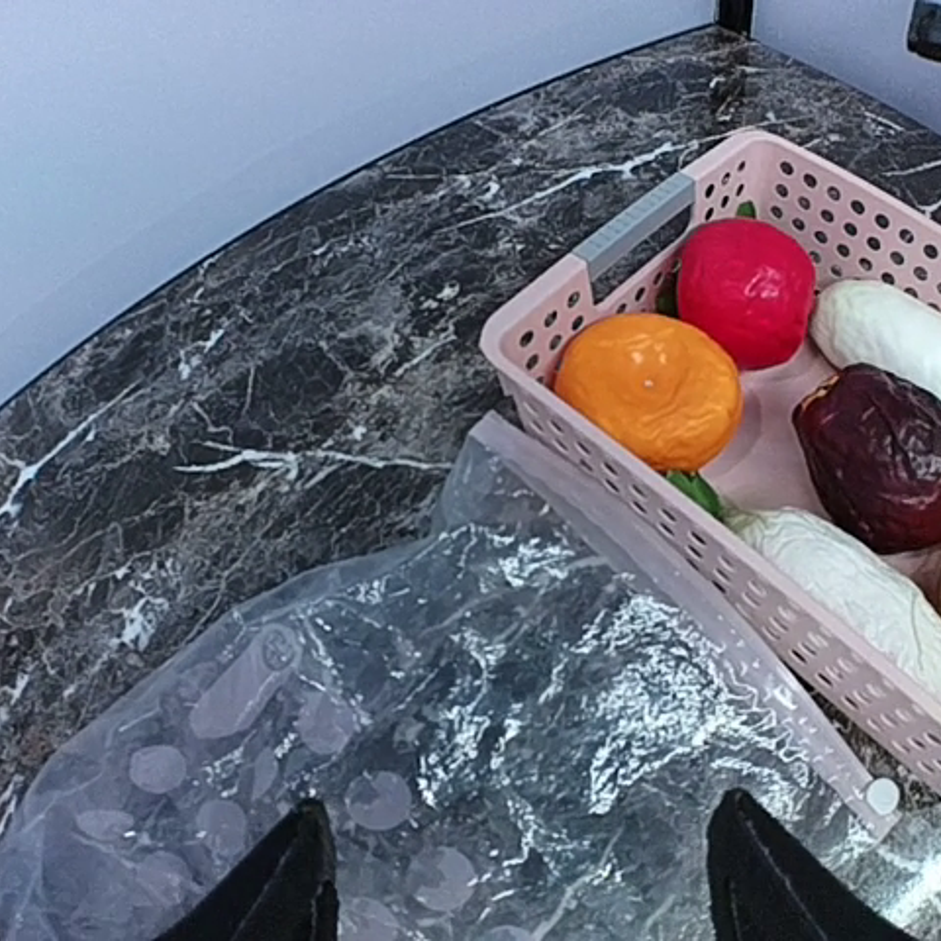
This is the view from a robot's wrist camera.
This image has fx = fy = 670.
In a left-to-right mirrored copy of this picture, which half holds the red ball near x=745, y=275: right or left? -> left
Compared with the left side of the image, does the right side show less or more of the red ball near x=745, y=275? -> more
